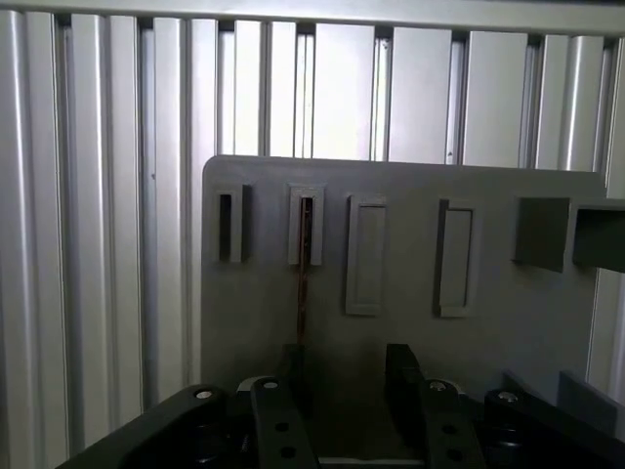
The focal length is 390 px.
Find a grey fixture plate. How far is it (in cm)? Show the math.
Location: (525, 324)
Opposite edges: (202, 302), (592, 318)
Size in the image = sqrt((592 - 202)**2 + (318 - 302)**2) = 390 px
Physical size ~ 20.6 cm
Depth = focal length * physical size / size in the image = 390 * 20.6 / 390 = 20.6 cm
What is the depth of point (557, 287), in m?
0.201
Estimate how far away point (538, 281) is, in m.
0.200
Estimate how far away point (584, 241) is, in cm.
19.3
